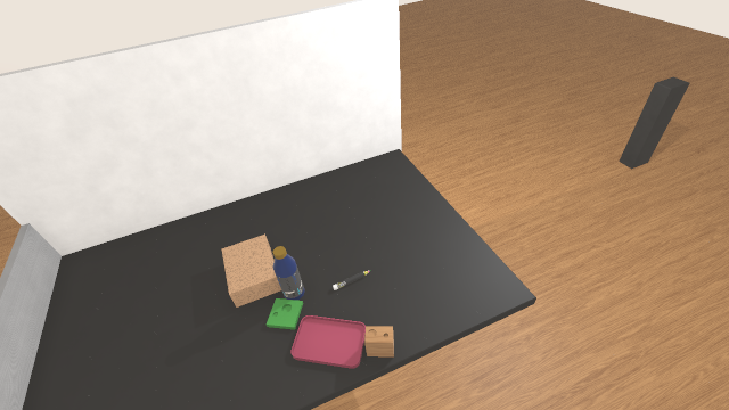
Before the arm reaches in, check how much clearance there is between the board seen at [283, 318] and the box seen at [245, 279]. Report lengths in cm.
About 2.6 cm
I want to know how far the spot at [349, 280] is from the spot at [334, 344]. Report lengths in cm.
About 17.5 cm
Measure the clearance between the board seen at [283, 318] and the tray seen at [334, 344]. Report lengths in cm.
About 1.3 cm
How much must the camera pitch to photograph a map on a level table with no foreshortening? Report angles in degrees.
About 48 deg
